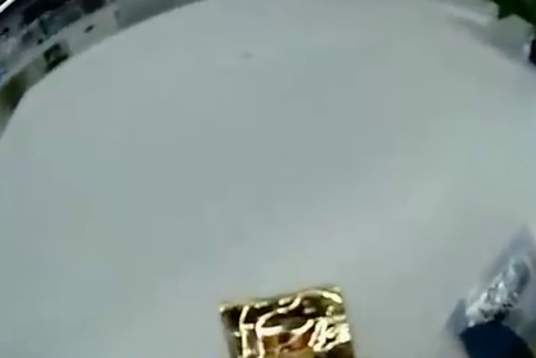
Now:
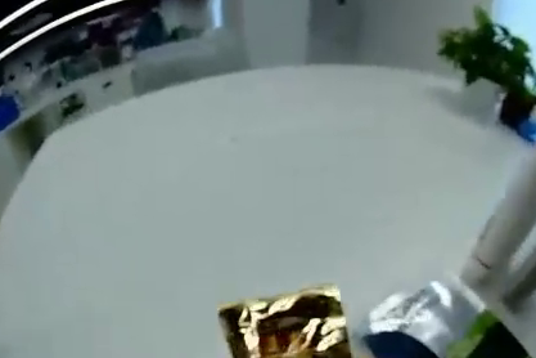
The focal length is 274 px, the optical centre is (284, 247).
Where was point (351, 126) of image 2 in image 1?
[387, 45]
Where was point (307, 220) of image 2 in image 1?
[368, 160]
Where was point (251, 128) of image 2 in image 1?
[265, 43]
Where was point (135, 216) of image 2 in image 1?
[121, 167]
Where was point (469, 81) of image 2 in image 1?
[501, 16]
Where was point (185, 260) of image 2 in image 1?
[198, 228]
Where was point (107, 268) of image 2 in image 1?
[88, 250]
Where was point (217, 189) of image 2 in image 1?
[233, 118]
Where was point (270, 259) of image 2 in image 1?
[327, 219]
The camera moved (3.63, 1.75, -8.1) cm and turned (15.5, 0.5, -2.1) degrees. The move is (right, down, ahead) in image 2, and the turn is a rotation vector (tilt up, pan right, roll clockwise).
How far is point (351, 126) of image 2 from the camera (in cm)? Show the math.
Same point in image 1: (387, 45)
Lens distortion: too large to triangulate
Depth by eye ≈ 44.6 cm
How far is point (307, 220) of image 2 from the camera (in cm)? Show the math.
Same point in image 1: (368, 160)
Lens distortion: too large to triangulate
Depth by eye ≈ 27.5 cm
